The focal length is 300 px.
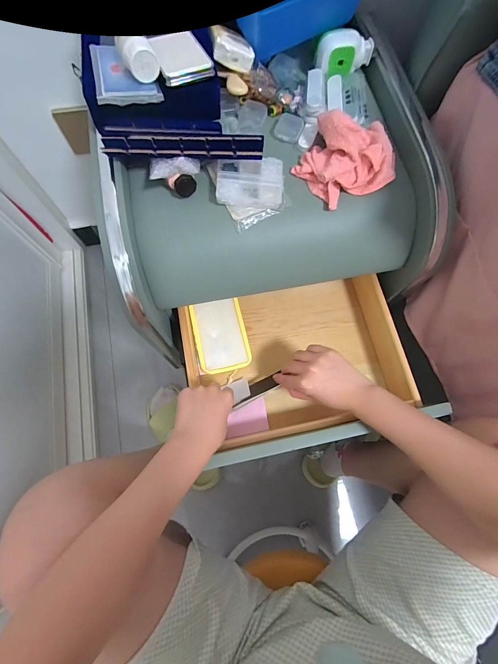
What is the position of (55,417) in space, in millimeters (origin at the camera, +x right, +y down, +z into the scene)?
(-431, 190, 673)

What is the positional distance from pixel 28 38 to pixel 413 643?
1050 mm

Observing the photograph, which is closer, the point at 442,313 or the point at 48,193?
the point at 442,313

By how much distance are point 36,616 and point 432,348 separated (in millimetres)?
568

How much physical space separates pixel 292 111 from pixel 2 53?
501mm

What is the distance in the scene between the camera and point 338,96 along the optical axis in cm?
41.8

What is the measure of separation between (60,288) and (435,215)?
844 millimetres

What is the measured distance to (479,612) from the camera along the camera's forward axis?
1.106 ft

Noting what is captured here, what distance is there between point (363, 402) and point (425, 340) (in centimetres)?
21.7

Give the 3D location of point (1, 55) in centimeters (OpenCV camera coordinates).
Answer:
(-40.9, -45.6, 49.9)

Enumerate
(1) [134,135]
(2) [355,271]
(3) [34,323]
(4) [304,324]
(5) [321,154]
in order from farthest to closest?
(3) [34,323], (4) [304,324], (2) [355,271], (5) [321,154], (1) [134,135]

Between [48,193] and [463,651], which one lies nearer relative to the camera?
[463,651]

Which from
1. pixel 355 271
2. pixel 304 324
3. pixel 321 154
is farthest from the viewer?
pixel 304 324

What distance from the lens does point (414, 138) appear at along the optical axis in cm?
39.8

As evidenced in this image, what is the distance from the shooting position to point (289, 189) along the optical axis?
39.5 centimetres

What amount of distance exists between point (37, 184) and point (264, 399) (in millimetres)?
652

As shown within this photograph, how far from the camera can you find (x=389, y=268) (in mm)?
461

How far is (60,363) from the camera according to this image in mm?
734

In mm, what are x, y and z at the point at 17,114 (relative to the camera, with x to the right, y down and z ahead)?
(-424, -399, 553)

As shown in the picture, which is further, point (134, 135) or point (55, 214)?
point (55, 214)

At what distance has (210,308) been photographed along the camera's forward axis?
52.7cm

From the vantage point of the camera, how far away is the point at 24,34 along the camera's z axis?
20.01 inches

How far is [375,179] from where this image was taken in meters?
0.383
